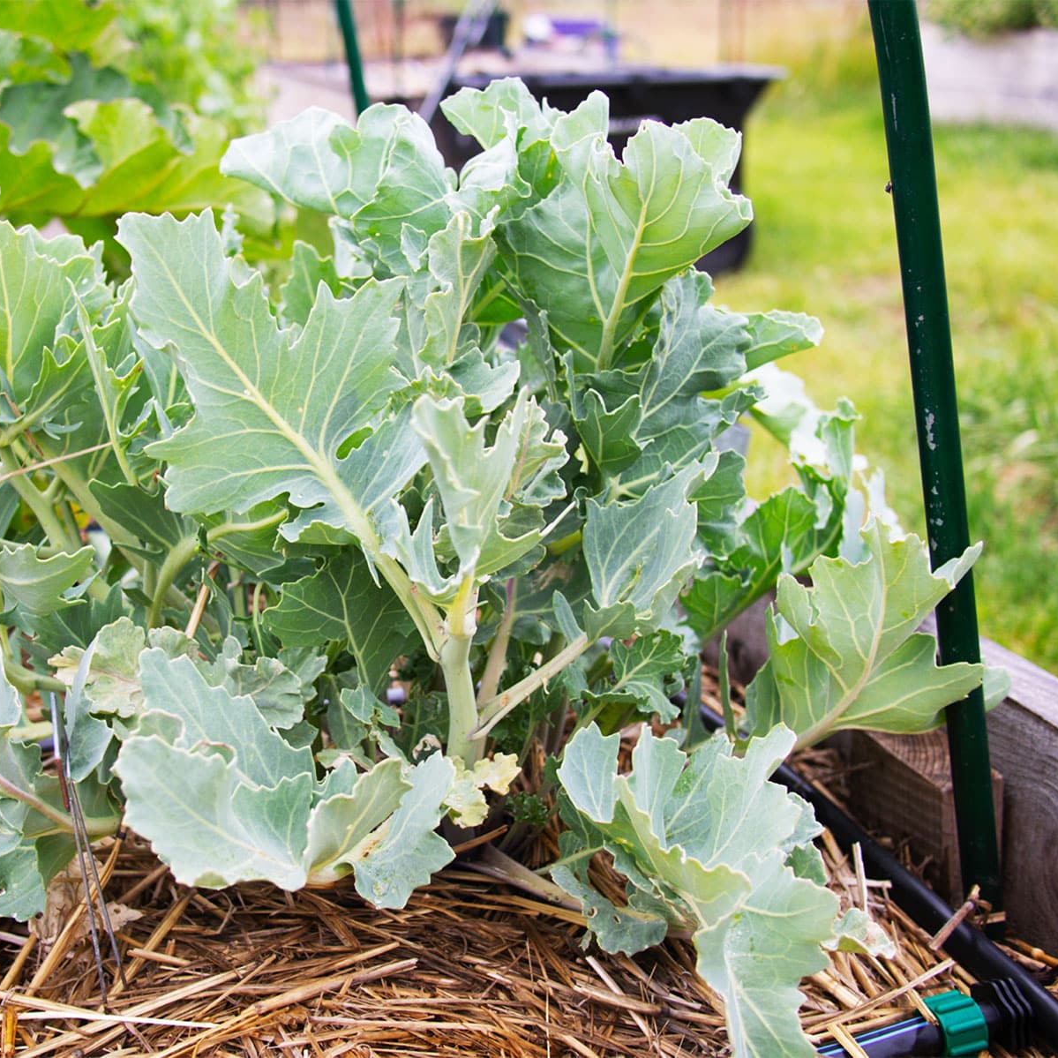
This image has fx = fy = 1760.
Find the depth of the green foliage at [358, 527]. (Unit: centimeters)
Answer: about 86.6 cm
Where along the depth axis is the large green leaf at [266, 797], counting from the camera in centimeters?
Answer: about 80.1 cm
